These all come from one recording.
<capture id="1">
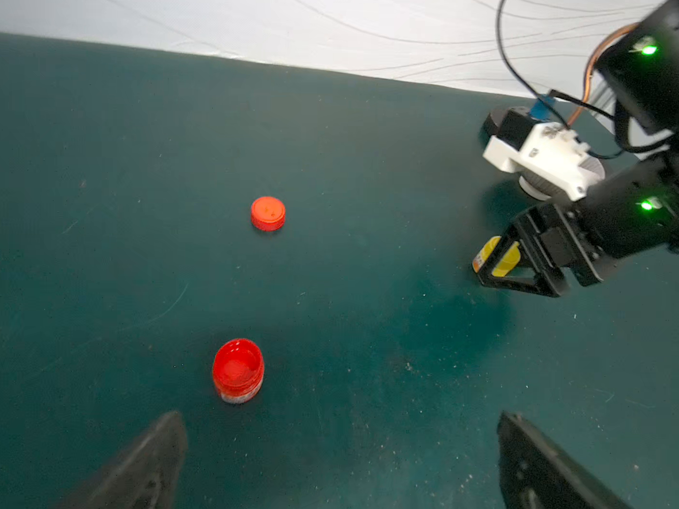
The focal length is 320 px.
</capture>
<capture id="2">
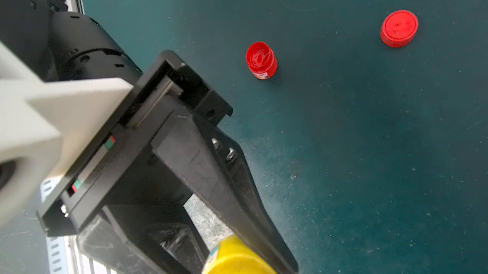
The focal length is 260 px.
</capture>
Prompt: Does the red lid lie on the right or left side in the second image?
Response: Right

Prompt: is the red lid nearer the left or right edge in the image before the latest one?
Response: Left

